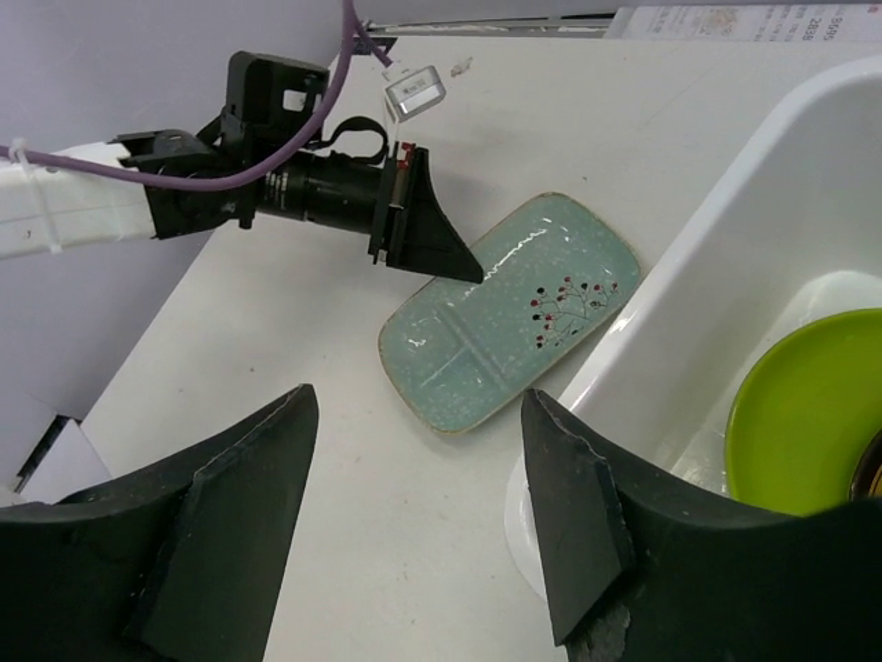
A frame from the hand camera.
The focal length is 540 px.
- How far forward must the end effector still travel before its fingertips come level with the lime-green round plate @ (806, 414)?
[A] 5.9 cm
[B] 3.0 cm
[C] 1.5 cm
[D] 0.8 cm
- A
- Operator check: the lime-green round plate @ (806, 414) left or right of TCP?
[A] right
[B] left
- A
